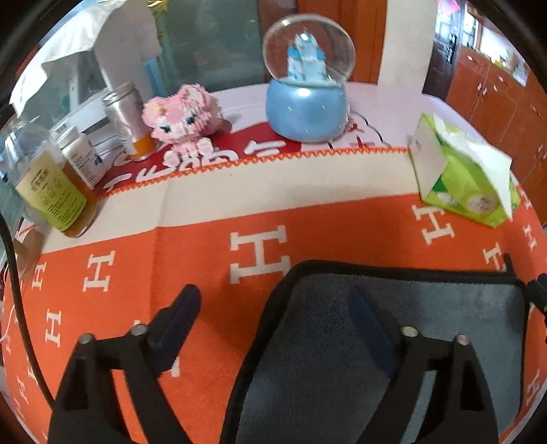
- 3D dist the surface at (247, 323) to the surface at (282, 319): 1.0 inches
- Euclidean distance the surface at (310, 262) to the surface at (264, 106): 10.5 inches
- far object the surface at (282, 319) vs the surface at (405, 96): the surface at (405, 96)
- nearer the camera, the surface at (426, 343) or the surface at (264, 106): the surface at (426, 343)
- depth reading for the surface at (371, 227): 6.6 inches
